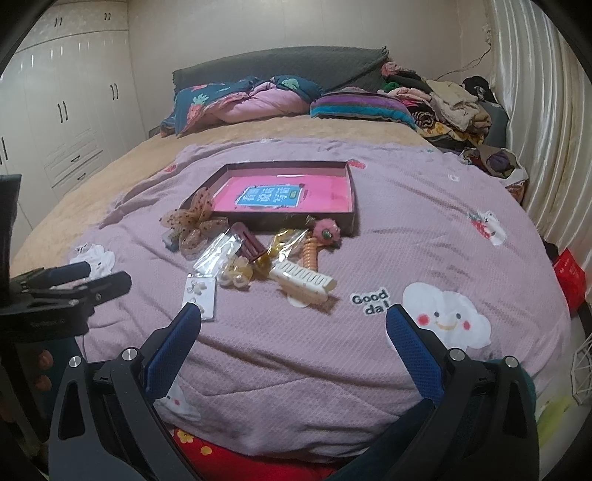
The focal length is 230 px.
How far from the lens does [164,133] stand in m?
1.373

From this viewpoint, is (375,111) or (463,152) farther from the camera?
(463,152)

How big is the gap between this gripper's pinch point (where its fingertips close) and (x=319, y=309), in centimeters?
12.8

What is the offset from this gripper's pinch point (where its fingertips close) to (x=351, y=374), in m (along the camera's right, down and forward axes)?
(0.054, 0.091, 0.059)

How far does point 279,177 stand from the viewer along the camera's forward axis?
0.521 m

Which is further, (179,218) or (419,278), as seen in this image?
(179,218)

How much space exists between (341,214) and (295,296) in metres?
0.138

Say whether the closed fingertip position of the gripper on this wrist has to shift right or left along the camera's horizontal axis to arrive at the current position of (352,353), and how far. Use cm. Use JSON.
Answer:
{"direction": "right", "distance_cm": 5.8}

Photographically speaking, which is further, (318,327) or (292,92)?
(292,92)

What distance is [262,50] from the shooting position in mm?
1616

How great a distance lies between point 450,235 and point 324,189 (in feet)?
0.867

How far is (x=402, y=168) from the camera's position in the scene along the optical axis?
1.710ft

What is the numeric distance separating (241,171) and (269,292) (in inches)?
14.76

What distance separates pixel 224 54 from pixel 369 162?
224.4cm

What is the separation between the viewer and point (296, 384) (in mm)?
194

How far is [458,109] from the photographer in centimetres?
113.9

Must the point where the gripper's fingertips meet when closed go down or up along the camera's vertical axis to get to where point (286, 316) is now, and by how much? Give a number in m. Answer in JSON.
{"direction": "down", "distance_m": 0.045}

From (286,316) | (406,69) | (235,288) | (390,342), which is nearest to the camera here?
(390,342)

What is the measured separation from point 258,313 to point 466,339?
251 mm

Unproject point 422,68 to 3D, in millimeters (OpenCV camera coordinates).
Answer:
(1237, -1684, 1433)

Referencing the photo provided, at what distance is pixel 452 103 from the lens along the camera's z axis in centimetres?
114.6

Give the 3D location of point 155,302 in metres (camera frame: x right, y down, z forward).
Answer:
(-0.185, 0.080, 0.256)

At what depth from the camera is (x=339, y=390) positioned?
186 mm

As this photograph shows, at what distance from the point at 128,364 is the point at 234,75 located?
7.855 feet

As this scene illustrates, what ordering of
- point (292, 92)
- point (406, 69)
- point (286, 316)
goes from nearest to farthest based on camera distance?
point (286, 316) < point (292, 92) < point (406, 69)

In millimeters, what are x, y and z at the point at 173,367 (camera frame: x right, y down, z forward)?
(-52, 53, 76)

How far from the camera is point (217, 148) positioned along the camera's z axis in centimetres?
71.4
